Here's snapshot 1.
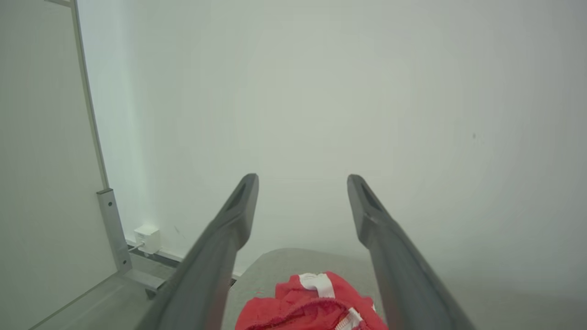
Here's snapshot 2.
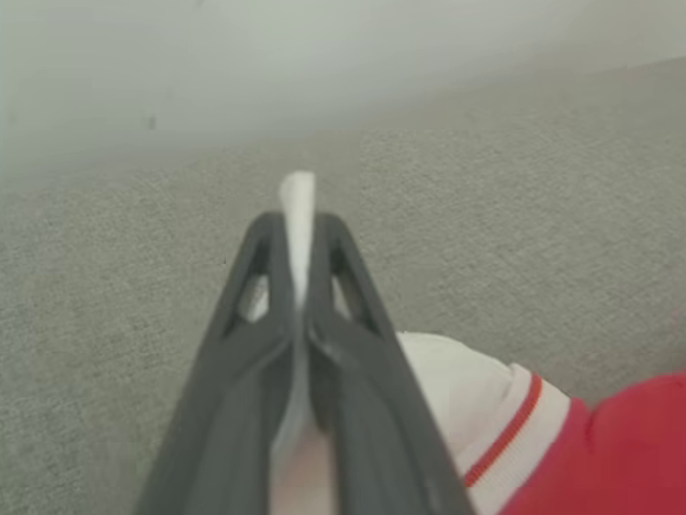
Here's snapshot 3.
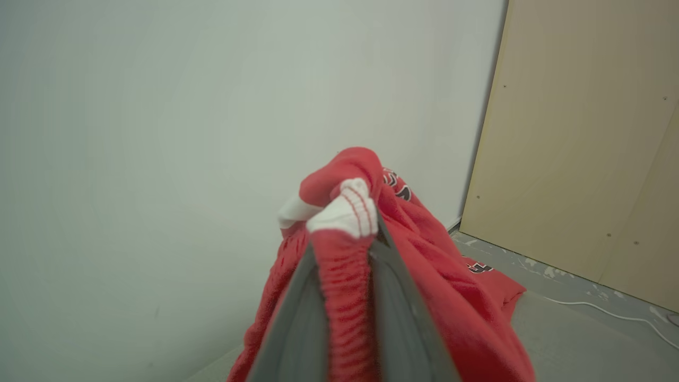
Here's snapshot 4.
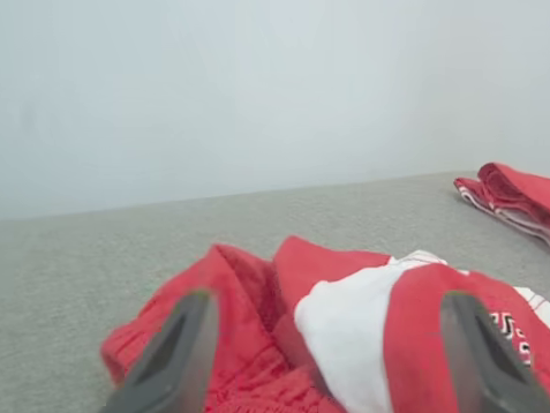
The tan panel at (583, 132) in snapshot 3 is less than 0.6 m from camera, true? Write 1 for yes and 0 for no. 0
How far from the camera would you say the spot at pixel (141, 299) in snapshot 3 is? Around 0.367 m.
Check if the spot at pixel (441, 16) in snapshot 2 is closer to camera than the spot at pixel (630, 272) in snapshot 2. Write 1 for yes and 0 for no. 0
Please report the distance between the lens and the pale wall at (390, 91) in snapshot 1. That's 0.482 m.
